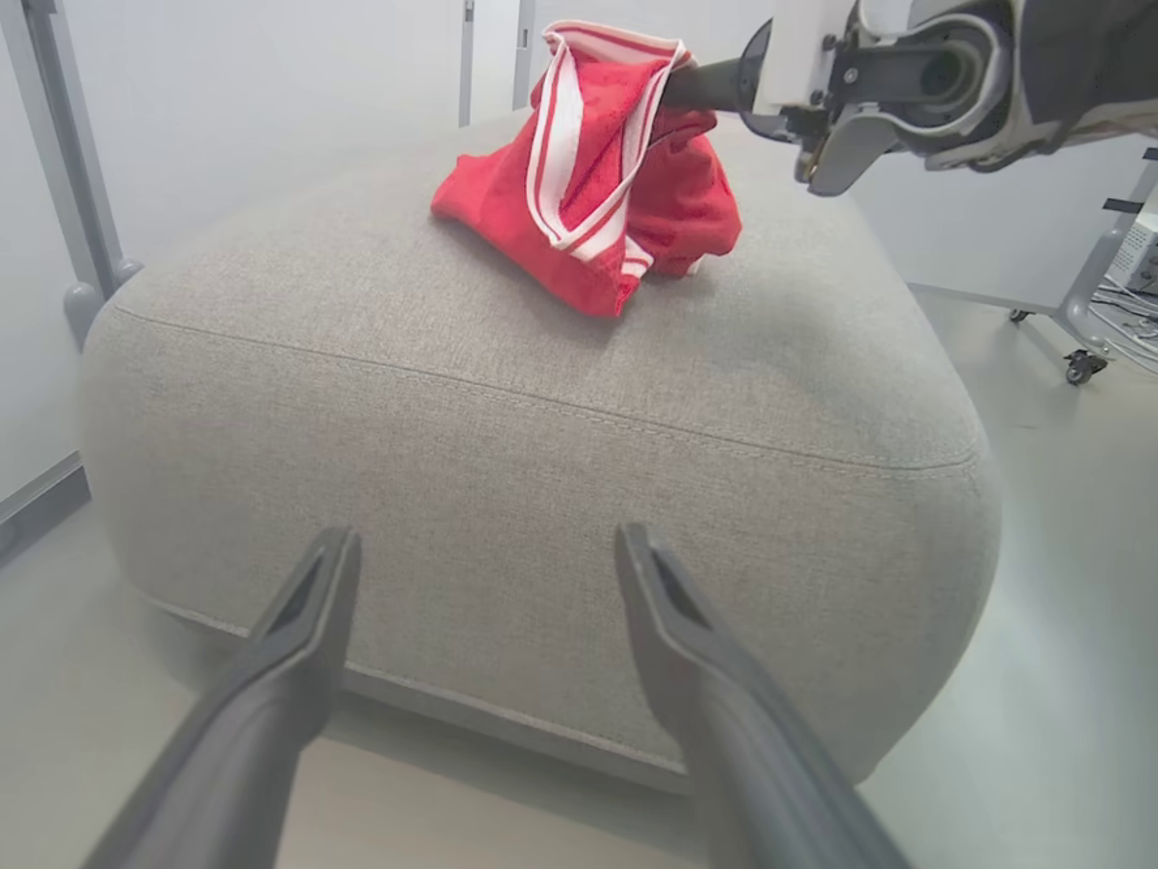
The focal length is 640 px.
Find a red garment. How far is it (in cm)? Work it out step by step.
Location: (599, 200)
Edge pixels: (534, 112), (731, 247)
Span in pixels = √((731 - 534)² + (247 - 112)²) = 239 px
Actual span ≈ 12.9 cm
Depth = focal length · actual span / span in pixels = 640 · 12.9 / 239 = 34.5 cm
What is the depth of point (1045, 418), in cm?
105.8
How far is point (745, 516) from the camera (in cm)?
30.2
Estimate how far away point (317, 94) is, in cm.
95.0
